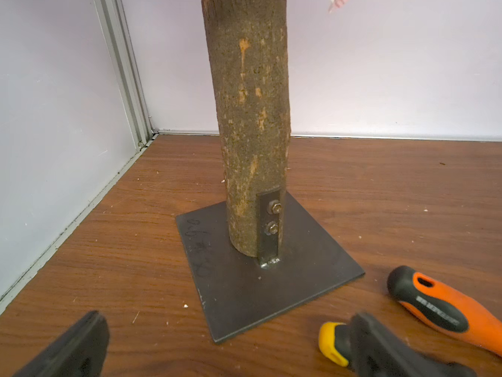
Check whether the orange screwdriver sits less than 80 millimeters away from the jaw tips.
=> No.
